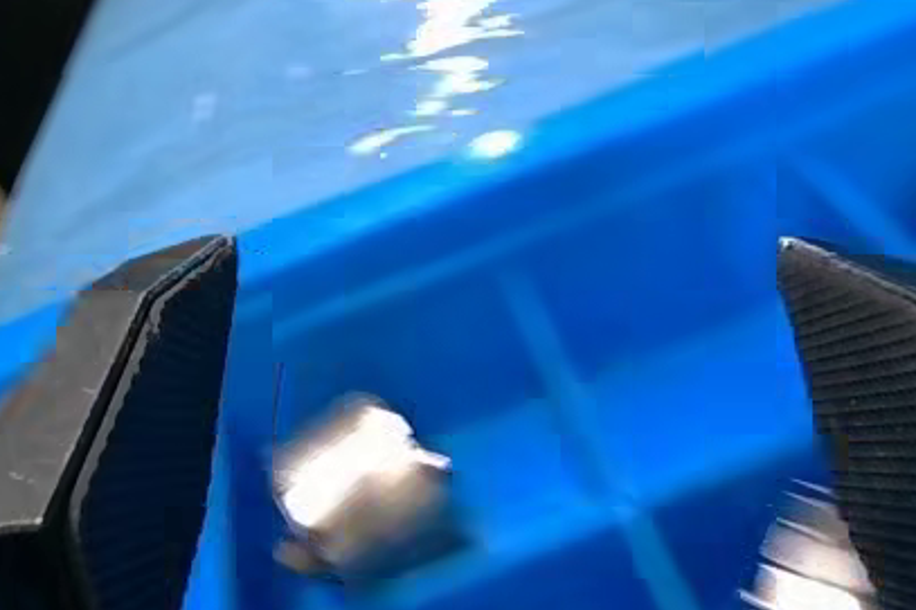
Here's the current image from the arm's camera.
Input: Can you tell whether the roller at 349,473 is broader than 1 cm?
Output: yep
